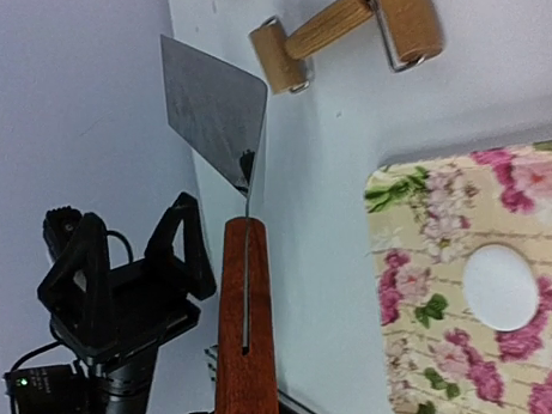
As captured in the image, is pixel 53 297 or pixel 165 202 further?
pixel 165 202

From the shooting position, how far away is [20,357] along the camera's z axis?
1.650 feet

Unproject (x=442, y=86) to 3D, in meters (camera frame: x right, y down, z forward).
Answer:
(0.107, -0.077, 0.243)

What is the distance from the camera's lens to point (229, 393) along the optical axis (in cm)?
8.3

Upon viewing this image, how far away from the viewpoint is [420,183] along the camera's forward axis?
27.2cm

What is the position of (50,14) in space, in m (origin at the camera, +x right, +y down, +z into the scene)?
(-0.340, -0.301, 0.523)

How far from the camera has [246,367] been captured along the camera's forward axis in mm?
89

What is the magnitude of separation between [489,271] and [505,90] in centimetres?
10.8

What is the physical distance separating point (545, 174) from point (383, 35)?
0.14 meters

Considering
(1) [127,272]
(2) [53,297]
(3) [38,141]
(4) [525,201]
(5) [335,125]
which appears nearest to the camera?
(4) [525,201]

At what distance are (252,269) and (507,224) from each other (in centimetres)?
17.5

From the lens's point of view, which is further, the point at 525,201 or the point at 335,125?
the point at 335,125

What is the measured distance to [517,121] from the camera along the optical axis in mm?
203

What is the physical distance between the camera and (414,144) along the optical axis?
0.27 m

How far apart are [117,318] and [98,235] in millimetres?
75

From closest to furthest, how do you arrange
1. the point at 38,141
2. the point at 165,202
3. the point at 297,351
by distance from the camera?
the point at 297,351
the point at 38,141
the point at 165,202

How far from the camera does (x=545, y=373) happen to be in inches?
7.88

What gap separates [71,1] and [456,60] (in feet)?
1.89

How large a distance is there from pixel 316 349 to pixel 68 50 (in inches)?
21.35

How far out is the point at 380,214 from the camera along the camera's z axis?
0.30 m

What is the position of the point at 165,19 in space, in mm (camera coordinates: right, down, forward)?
(-178, -312, 621)

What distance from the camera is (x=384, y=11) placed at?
0.782ft

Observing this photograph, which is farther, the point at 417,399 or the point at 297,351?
the point at 297,351
